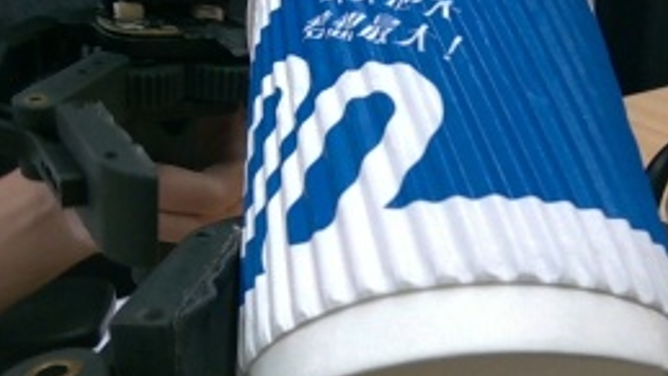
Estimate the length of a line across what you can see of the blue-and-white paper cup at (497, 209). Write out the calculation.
True span ≈ 5.4 cm
Opposite edges: (248, 209), (656, 209)
Span in pixels = 656 − 248 = 408 px
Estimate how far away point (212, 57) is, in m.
0.199
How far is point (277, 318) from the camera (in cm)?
6.5
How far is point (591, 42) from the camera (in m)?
0.082
